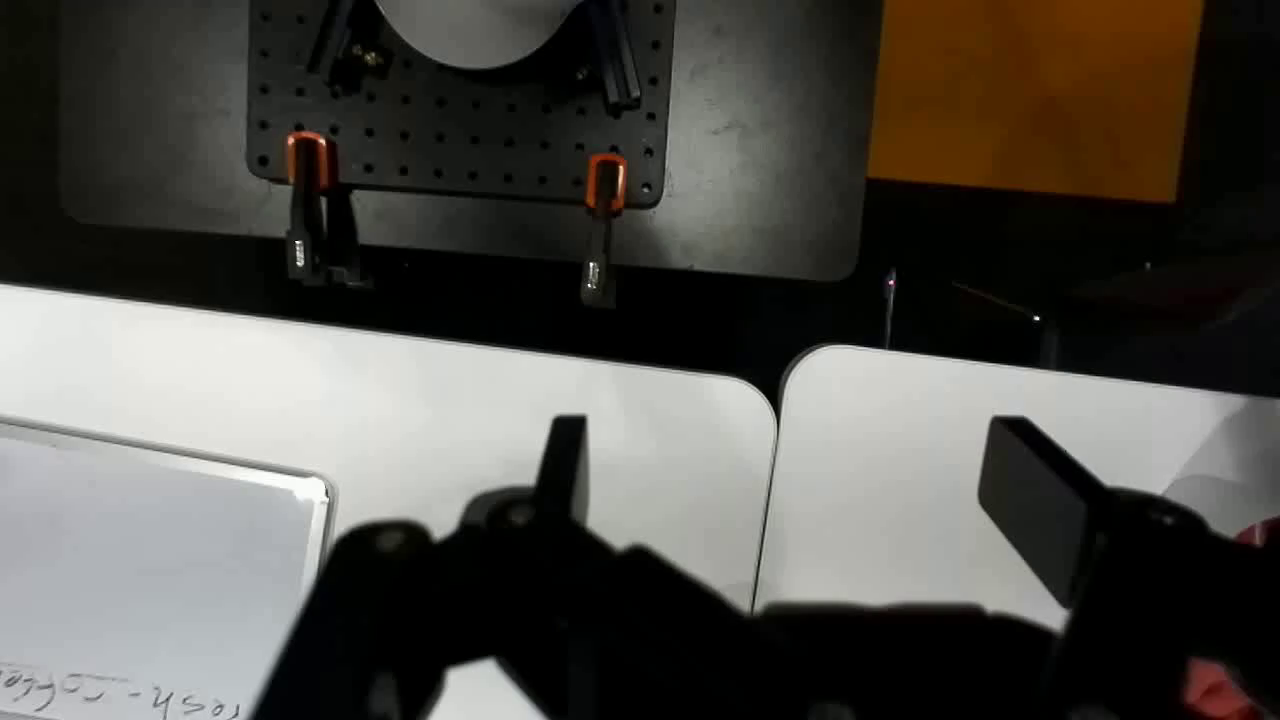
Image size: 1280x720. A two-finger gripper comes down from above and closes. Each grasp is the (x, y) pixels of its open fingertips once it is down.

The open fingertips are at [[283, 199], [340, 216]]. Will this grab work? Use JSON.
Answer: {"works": true}

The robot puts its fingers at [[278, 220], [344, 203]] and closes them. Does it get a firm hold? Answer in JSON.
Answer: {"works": true}

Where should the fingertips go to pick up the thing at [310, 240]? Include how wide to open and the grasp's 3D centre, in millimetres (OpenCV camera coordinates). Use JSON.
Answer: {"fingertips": [[286, 207], [338, 209]], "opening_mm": 39, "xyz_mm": [-251, -117, 555]}

